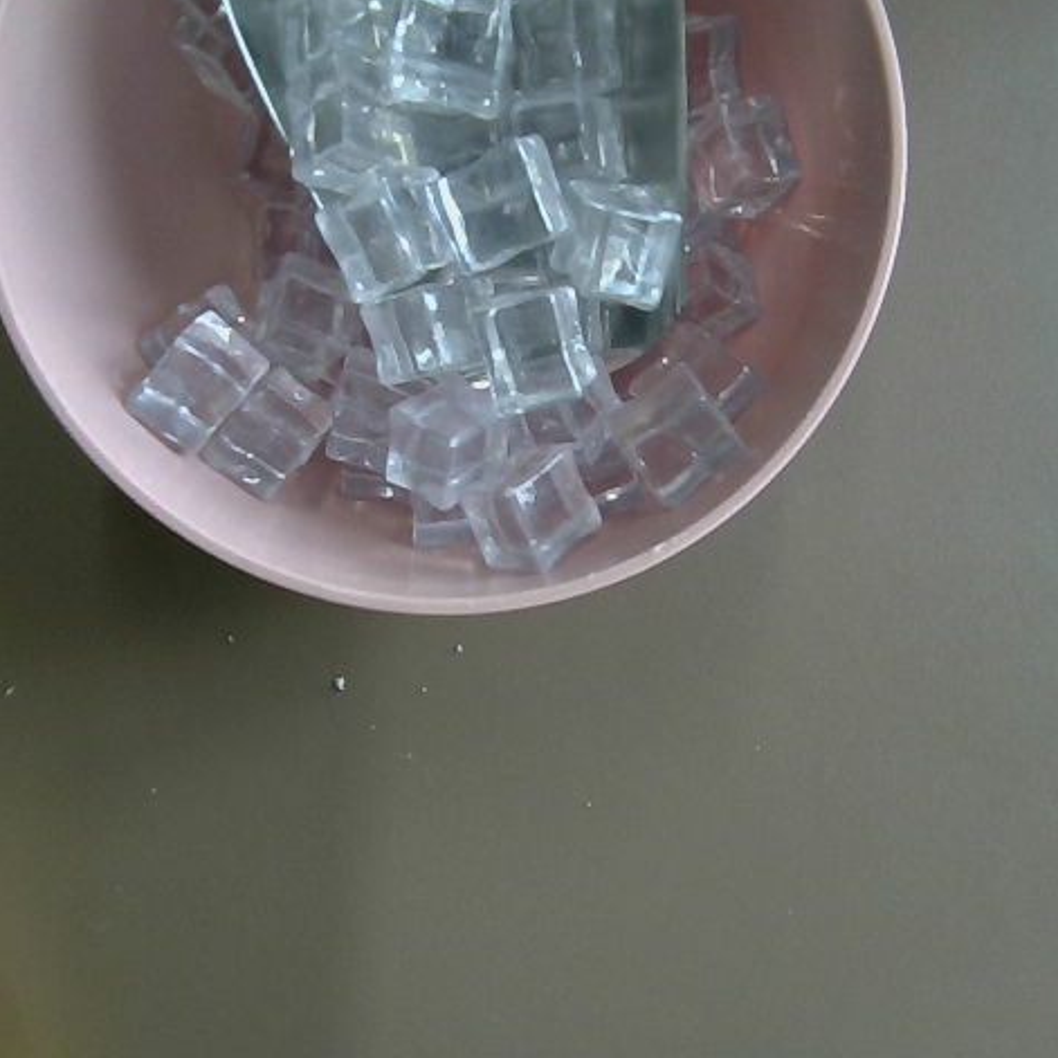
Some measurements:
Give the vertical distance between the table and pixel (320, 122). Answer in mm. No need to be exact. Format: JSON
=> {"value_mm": 88}
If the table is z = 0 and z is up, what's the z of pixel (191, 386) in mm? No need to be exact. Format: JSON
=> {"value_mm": 67}
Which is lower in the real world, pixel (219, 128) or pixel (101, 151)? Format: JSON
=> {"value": "pixel (219, 128)"}
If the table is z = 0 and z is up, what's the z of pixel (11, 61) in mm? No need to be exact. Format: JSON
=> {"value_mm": 92}
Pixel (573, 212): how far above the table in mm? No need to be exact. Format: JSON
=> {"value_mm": 91}
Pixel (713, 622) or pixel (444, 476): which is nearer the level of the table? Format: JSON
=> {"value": "pixel (713, 622)"}
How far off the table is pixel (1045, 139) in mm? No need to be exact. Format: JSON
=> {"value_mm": 0}
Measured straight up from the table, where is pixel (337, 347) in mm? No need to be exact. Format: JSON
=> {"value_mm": 56}
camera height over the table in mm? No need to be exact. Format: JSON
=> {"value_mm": 317}
